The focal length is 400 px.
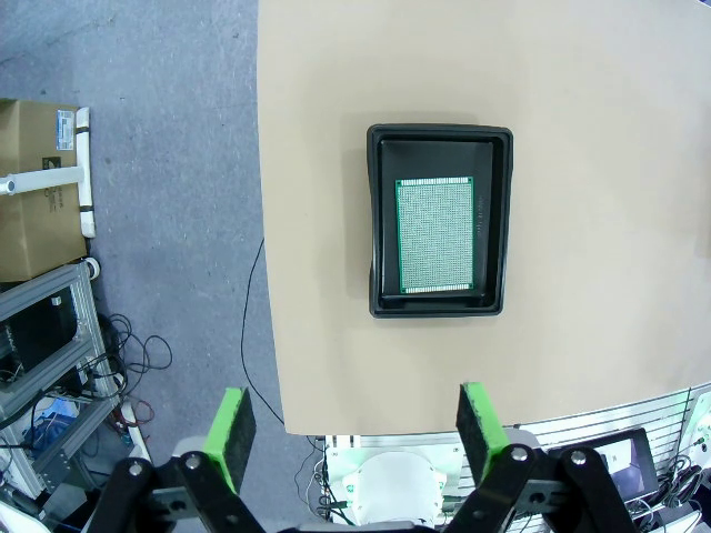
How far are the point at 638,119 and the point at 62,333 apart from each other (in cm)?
161.5

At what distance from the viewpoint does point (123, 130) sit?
1.18m

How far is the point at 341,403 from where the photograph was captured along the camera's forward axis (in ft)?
1.52

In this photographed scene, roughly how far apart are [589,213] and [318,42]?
0.35 metres

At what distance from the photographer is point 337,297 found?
42.8 centimetres

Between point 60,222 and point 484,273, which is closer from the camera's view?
point 484,273

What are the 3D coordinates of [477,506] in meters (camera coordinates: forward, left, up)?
(0.076, -0.027, -0.053)

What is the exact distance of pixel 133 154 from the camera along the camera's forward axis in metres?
1.20

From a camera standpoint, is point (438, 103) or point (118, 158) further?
point (118, 158)

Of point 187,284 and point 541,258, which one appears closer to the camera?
point 541,258

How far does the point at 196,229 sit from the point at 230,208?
0.15 m

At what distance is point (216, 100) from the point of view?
3.765ft

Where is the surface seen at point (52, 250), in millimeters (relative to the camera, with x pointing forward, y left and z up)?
(1100, 1047, 73)

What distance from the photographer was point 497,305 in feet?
1.29

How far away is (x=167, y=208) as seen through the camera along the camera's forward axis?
1255 millimetres

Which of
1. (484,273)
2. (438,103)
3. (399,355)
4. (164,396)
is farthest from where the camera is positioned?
(164,396)

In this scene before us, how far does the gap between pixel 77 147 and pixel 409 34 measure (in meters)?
1.37

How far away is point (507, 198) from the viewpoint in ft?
1.20

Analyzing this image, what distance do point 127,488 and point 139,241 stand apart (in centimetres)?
141.7

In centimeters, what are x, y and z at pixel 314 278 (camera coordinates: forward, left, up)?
(42.2, 4.4, -0.7)

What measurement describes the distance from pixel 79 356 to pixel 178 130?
2.886 ft

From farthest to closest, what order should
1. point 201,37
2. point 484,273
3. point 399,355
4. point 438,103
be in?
point 201,37, point 399,355, point 484,273, point 438,103

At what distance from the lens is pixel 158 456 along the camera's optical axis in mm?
1589
